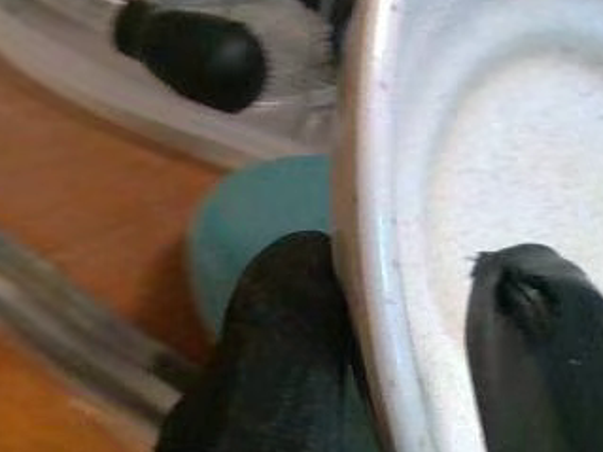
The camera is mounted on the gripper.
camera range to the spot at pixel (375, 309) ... 6.7 centimetres
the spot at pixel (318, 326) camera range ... 7.2 centimetres
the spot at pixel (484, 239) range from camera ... 12.6 centimetres
